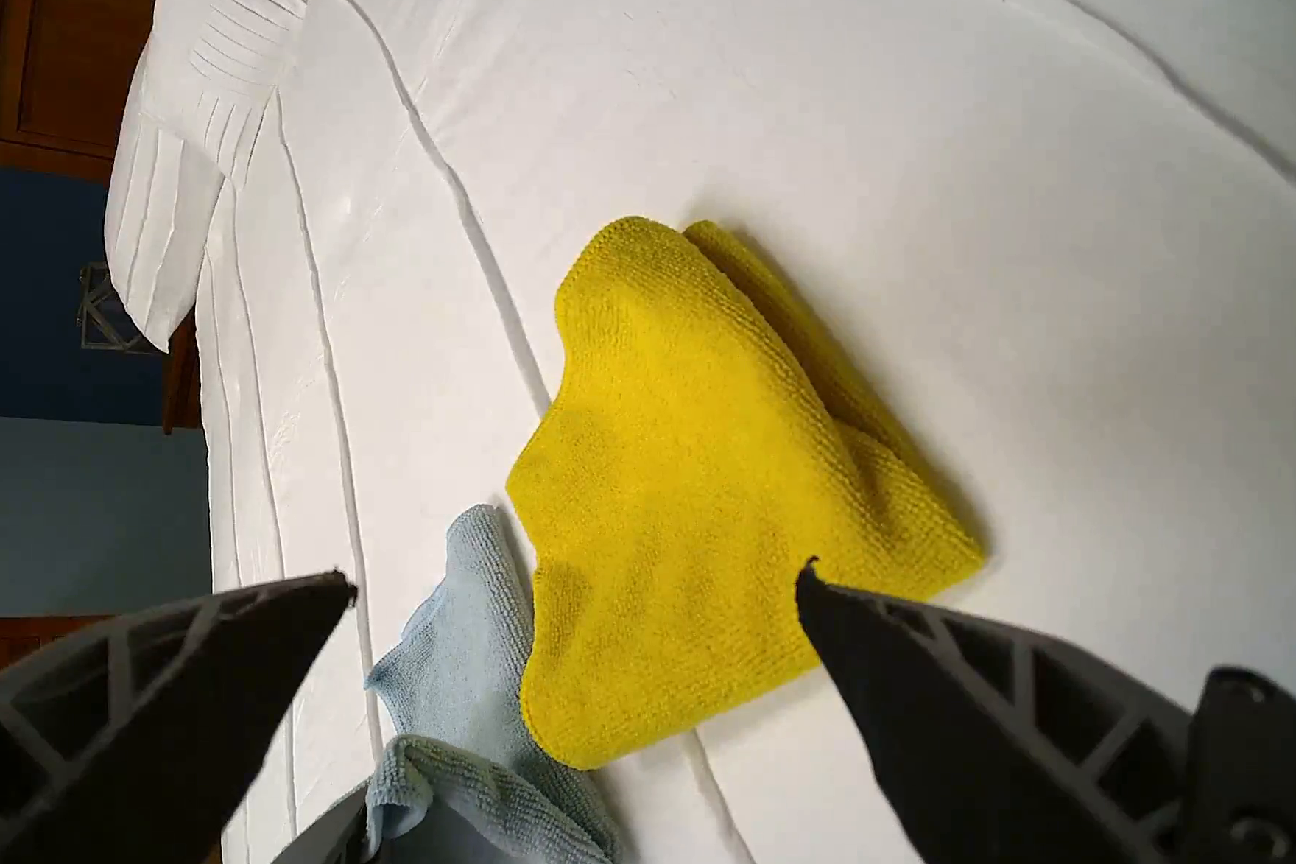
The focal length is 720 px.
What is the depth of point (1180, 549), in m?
0.125
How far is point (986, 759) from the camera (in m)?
0.064
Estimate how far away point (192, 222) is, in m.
1.353
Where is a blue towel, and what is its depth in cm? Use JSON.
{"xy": [498, 837], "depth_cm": 23.4}
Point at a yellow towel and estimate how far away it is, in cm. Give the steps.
Pixel: (708, 451)
Endpoints: (556, 303), (781, 684)
Apparent span = sqrt((781 - 556)**2 + (684 - 303)**2) = 442 px
Actual span ~ 13.1 cm
Distance from the camera = focal length * actual span / apparent span = 720 * 13.1 / 442 = 21.3 cm
